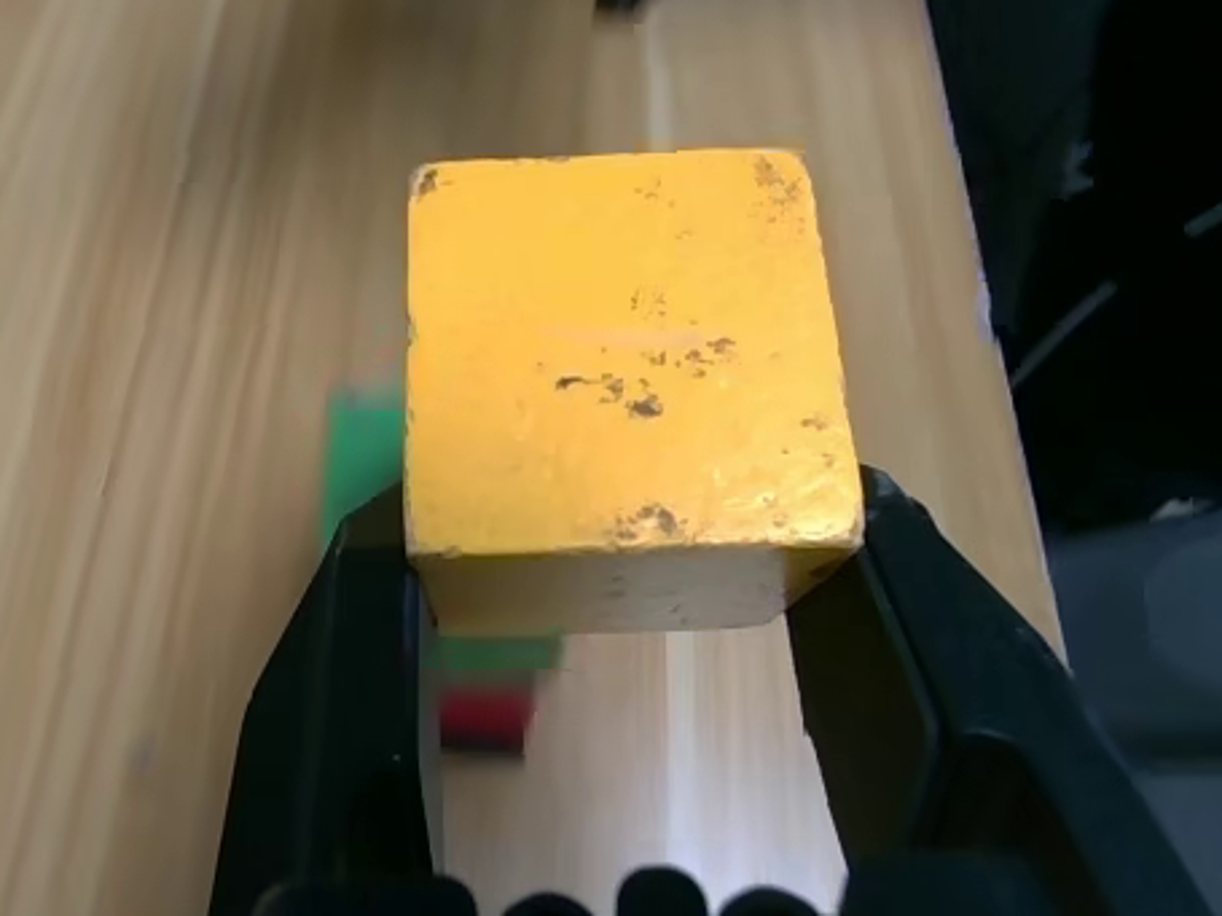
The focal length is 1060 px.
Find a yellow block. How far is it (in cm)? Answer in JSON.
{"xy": [624, 385], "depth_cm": 9.8}
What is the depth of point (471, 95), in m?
0.313
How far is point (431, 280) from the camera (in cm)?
10.4
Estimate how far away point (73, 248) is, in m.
0.289
